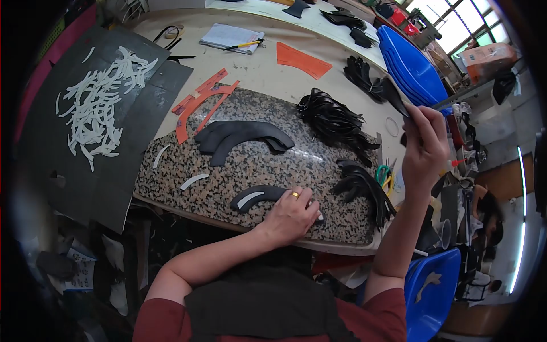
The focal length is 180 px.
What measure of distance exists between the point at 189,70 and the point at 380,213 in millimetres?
701

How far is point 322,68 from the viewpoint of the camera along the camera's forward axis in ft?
1.81

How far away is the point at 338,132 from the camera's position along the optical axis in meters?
0.47

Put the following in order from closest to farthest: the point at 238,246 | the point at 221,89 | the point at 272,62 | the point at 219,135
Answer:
the point at 238,246 < the point at 219,135 < the point at 221,89 < the point at 272,62

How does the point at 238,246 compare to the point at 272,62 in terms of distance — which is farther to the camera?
the point at 272,62

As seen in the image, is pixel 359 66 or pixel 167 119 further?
pixel 359 66

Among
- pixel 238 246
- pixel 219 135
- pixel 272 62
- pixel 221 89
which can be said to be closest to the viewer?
pixel 238 246

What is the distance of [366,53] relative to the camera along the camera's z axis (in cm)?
52.3

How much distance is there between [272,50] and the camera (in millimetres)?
516

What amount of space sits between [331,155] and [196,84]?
0.44 metres

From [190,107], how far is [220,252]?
0.36 m

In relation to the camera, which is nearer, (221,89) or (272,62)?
(221,89)

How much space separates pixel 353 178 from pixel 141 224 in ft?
3.21

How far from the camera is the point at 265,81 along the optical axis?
0.48 m

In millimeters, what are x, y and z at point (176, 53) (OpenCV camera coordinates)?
(-355, -408, 417)

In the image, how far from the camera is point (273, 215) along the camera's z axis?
1.082ft

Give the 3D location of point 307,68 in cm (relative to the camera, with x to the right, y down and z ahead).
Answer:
(9.6, -36.6, 53.5)

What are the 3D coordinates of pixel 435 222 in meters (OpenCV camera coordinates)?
(0.704, 0.225, 0.536)

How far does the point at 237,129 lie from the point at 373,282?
1.505 ft

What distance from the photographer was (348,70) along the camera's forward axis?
0.55m

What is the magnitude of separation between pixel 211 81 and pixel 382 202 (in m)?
0.61

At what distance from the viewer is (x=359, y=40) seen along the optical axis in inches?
19.84

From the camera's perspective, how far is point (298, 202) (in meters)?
0.33
